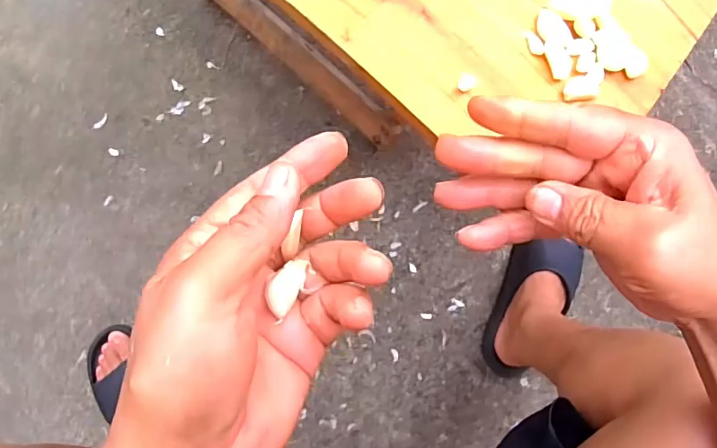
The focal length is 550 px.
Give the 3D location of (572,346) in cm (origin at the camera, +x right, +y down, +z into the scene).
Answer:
(23.5, 13.5, 56.7)

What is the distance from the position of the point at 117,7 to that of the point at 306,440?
74.8cm

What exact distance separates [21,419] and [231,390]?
0.724 meters

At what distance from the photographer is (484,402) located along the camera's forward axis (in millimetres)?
808

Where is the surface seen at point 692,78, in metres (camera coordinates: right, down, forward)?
(0.648, -0.297, 0.916)

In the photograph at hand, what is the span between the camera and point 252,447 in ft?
0.693

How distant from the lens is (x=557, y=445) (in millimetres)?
428

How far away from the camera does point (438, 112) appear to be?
30.3cm

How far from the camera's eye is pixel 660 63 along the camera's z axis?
1.073ft

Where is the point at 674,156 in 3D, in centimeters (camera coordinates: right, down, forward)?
(13.5, -3.1, 20.9)

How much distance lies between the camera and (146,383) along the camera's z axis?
182 mm

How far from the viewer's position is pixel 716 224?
0.205m

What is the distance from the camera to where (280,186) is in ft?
0.741

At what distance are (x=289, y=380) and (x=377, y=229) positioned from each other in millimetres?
576

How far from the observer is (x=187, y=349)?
185 mm
